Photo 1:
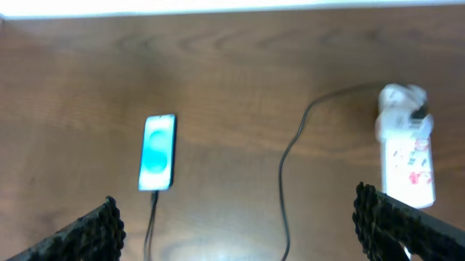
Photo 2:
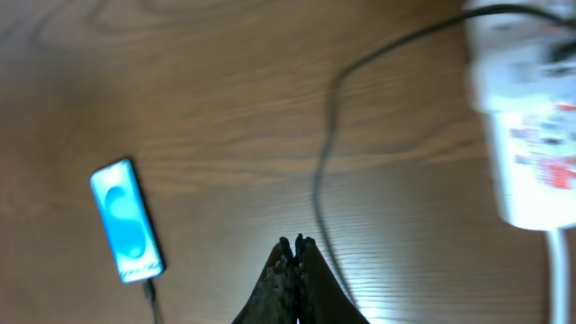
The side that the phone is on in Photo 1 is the left.
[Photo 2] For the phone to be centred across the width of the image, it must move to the right.
